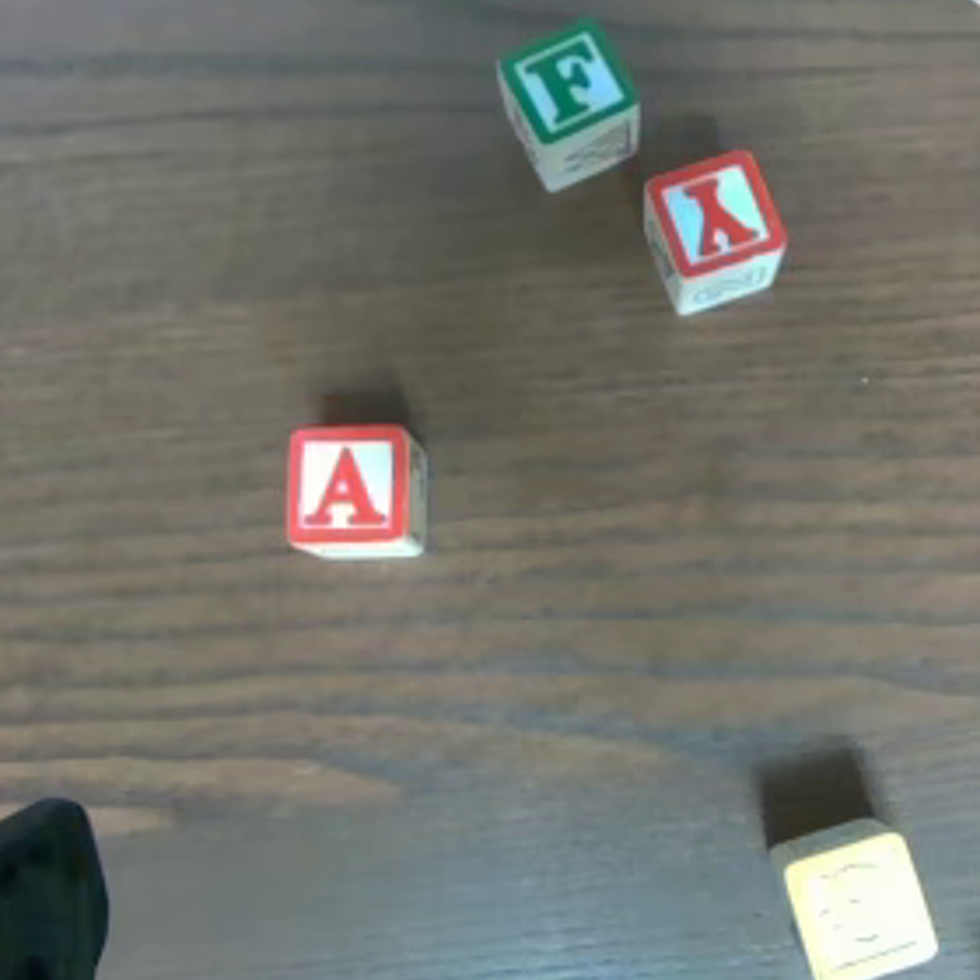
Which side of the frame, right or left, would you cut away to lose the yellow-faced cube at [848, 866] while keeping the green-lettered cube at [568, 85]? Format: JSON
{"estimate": "right"}
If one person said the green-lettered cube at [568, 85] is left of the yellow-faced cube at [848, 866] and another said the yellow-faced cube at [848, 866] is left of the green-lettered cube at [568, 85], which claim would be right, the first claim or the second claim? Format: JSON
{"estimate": "the first claim"}
